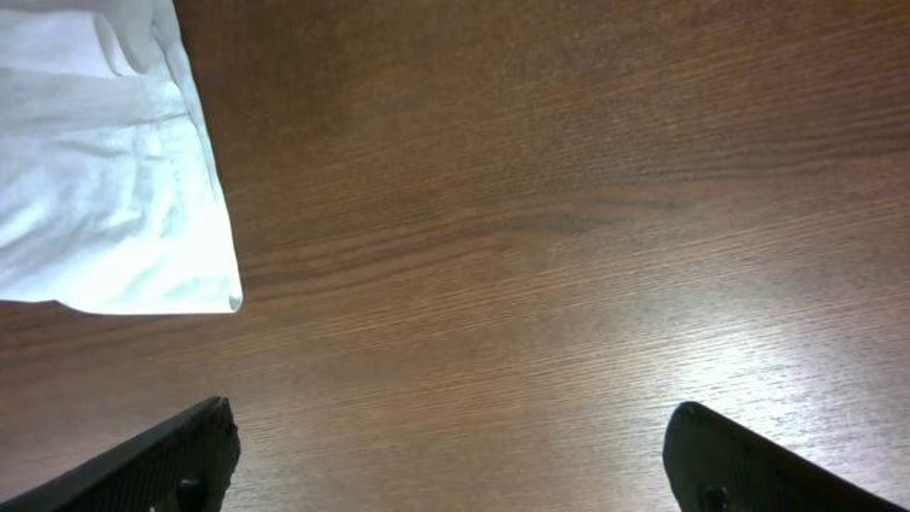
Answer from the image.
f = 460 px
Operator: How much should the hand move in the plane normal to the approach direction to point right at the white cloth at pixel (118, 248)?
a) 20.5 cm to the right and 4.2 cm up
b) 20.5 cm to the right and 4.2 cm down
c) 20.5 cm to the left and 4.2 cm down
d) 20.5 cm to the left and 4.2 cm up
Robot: c
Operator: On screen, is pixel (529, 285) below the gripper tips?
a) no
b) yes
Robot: a
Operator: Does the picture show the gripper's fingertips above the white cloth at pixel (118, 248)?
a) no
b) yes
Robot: a
